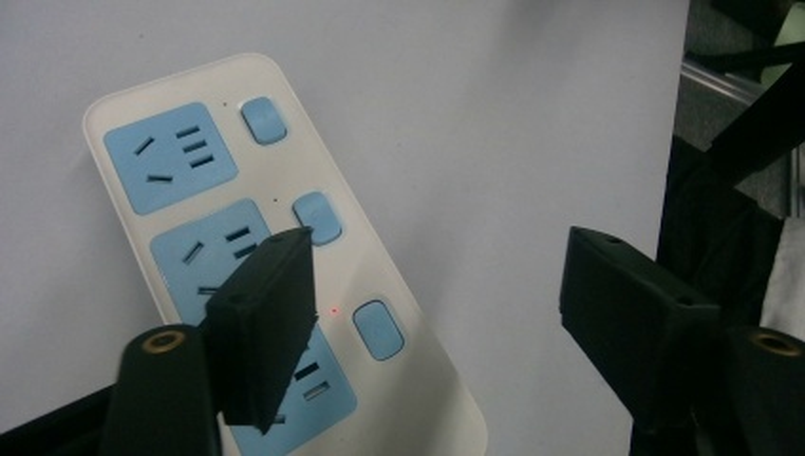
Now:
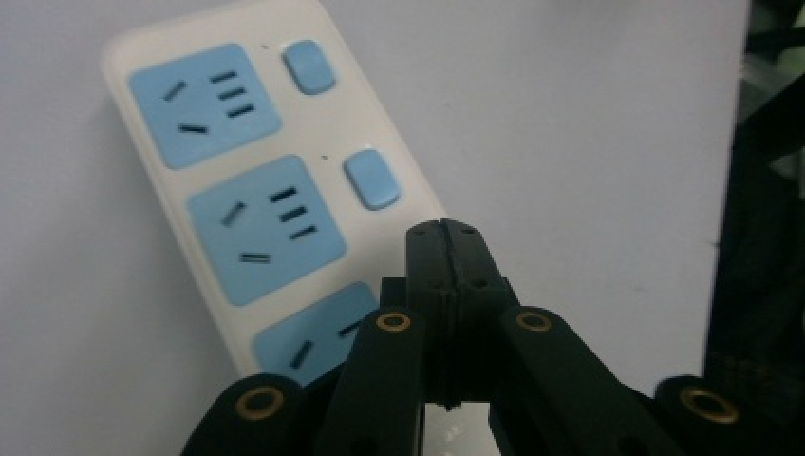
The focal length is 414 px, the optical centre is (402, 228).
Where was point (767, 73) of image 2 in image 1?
[751, 90]
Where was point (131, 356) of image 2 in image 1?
[106, 382]
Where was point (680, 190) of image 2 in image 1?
[620, 216]
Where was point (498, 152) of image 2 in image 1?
[446, 186]
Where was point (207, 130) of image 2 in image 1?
[172, 179]
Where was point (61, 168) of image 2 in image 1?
[48, 213]
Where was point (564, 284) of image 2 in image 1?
[508, 306]
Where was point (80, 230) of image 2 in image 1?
[63, 269]
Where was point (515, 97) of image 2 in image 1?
[463, 135]
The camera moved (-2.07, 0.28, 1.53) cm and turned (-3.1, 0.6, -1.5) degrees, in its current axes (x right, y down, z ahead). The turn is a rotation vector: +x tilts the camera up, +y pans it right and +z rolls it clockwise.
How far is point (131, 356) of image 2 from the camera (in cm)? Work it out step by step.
In image 1: (106, 382)
Lens distortion: small
With the camera's turn undone = (106, 382) rotated by (3.1, -0.6, 1.5) degrees = (101, 350)
Disparity in x = 101 - 131 = -30 px
Pixels from centre = 101 - 402 = -301 px
Depth = (focal length * move right - pixels from centre * move ahead) / disparity = (414 * (-2.07) - (-301) * 1.53) / (-30) = (-856.98 - (-460.53)) / (-30) = -396.45 / (-30) = 13.2 cm
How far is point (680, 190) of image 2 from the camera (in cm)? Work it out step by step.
In image 1: (620, 216)
Lens distortion: small
With the camera's turn undone = (620, 216) rotated by (3.1, -0.6, 1.5) degrees = (616, 199)
Disparity in x = 616 - 680 = -64 px
Pixels from centre = 616 - 402 = 214 px
Depth = (focal length * move right - pixels from centre * move ahead) / disparity = (414 * (-2.07) - 214 * 1.53) / (-64) = (-856.98 - 327.42) / (-64) = -1184.4 / (-64) = 18.5 cm
